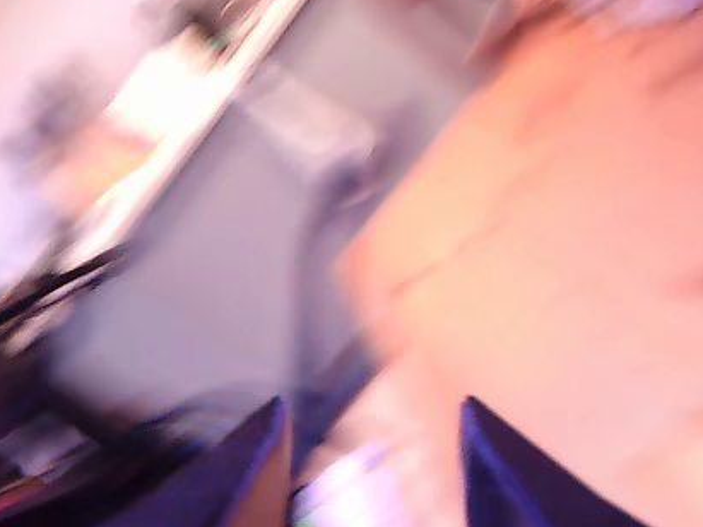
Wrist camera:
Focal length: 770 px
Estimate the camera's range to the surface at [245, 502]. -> approx. 0.10m
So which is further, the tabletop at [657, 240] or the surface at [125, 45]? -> the surface at [125, 45]
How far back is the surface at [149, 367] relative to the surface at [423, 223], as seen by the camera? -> approx. 1.51m
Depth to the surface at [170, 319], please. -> approx. 2.30m
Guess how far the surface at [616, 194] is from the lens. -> approx. 0.56m
